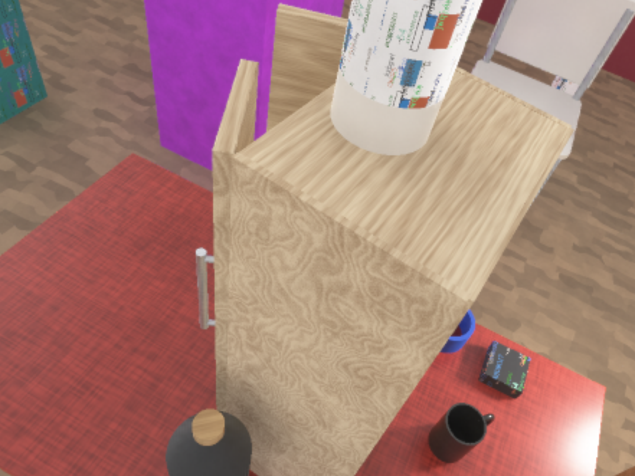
> how much farther is the box at (504, 370) compared to the bottle at (209, 472)
Roughly is fine.
379 millimeters
> What's the length of the vector from the mug at (462, 427) to the box at (504, 370)? Roughly is fine.
139 millimeters
> Give me the range from the camera to point (461, 111). Roughly is fine.
411 millimeters
